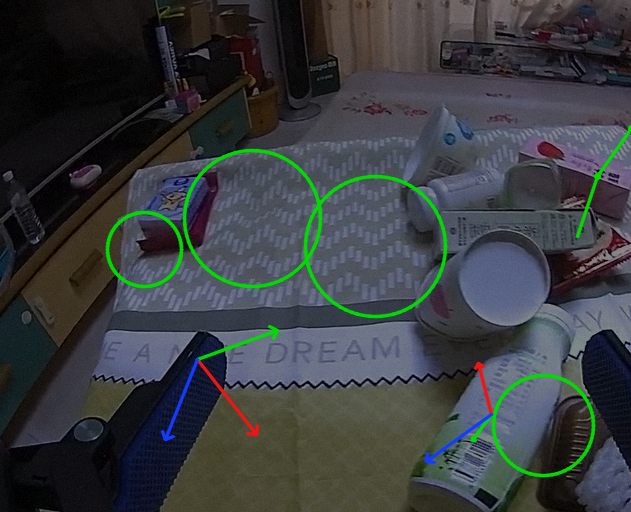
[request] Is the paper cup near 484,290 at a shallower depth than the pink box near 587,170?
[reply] Yes
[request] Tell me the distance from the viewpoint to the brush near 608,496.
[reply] 14.1 centimeters
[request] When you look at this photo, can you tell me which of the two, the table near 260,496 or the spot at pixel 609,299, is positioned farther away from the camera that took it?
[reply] The spot at pixel 609,299
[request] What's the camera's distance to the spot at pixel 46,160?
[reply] 136.1 centimeters
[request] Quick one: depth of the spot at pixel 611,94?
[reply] 182.5 centimeters
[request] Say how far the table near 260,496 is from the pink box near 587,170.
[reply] 39.3 centimeters
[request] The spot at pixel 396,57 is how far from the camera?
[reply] 263.2 centimeters
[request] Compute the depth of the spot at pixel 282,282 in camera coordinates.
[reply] 36.2 centimeters
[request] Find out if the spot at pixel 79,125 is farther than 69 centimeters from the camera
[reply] Yes
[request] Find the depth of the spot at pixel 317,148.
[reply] 47.8 centimeters
